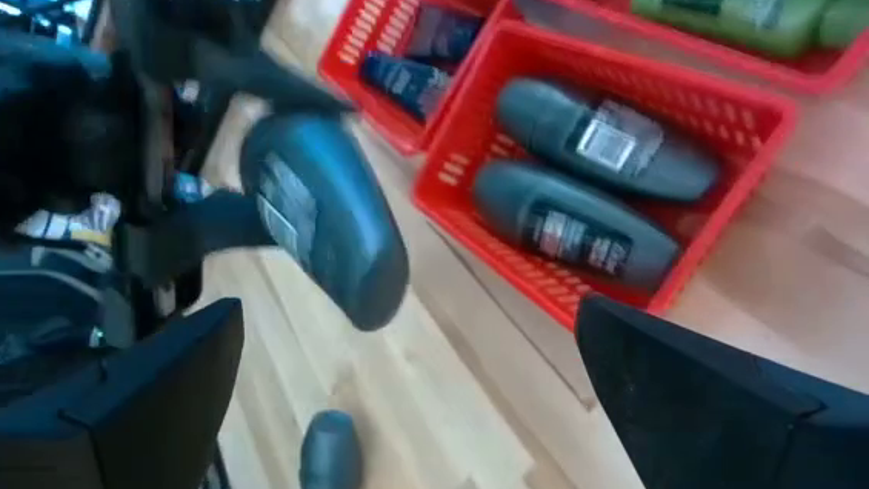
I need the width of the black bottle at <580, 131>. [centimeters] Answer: 3.8 cm
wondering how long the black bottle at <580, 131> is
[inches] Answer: 4.3 in
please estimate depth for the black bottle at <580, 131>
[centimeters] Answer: 24.2 cm
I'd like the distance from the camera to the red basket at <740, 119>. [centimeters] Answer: 19.3 cm
